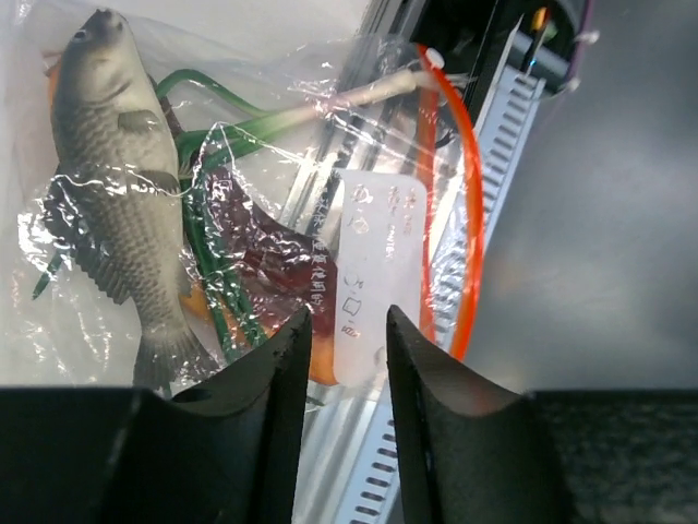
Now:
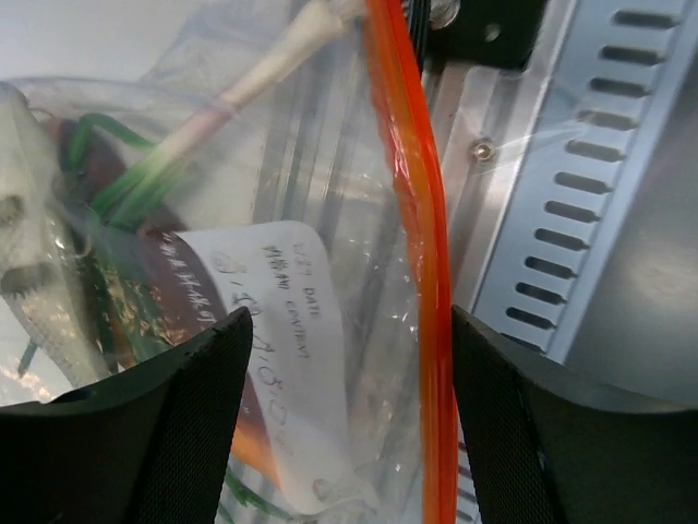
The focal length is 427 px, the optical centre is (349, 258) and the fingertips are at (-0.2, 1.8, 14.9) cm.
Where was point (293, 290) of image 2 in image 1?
[396, 216]
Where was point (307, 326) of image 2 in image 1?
[397, 239]
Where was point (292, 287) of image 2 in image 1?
[397, 214]
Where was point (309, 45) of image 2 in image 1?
[402, 89]
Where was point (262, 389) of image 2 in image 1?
[343, 289]
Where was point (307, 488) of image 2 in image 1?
[366, 360]
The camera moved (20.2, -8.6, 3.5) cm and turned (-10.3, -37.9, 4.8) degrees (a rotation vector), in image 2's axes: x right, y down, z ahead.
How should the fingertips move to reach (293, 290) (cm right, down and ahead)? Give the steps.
Same point in image 1: (396, 216)
Lens distortion: small
Corrected for the turn = (396, 216) rotated by (10.3, 37.9, -4.8) degrees = (766, 78)
Parallax in x = 766 − 293 = 473 px
Pixels from centre = 766 − 349 = 417 px
Depth = (focal length × move right − pixels from centre × move ahead) ÷ parallax = (427 × 20.2 − 417 × 3.5) ÷ 473 = (8625.4 − 1459.5) ÷ 473 = 7165.9 ÷ 473 = 15.1 cm
Right of the camera = (x − centre x) × depth ÷ focal length = (293 − 349) × 15.1 ÷ 427 = -2.0 cm
Down from the camera = (y − centre y) × depth ÷ focal length = (290 − 258) × 15.1 ÷ 427 = 1.1 cm
Offset = (right, down, depth) − fingertips = (-2.0, 1.1, 15.1) − (-0.2, 1.8, 14.9) = (-1.8, -0.7, 0.2) cm
Would the fingertips close on that exact spot? maybe
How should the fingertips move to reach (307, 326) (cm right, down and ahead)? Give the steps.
Same point in image 1: (397, 239)
Lens distortion: small
Corrected for the turn = (397, 239) rotated by (10.3, 37.9, -4.8) degrees = (768, 112)
Parallax in x = 768 − 307 = 461 px
Pixels from centre = 768 − 349 = 419 px
Depth = (focal length × move right − pixels from centre × move ahead) ÷ parallax = (427 × 20.2 − 419 × 3.5) ÷ 461 = (8625.4 − 1466.5) ÷ 461 = 7158.9 ÷ 461 = 15.5 cm
Right of the camera = (x − centre x) × depth ÷ focal length = (307 − 349) × 15.5 ÷ 427 = -1.5 cm
Down from the camera = (y − centre y) × depth ÷ focal length = (326 − 258) × 15.5 ÷ 427 = 2.5 cm
Offset = (right, down, depth) − fingertips = (-1.5, 2.5, 15.5) − (-0.2, 1.8, 14.9) = (-1.3, 0.7, 0.6) cm
Would the fingertips close on that exact spot? yes
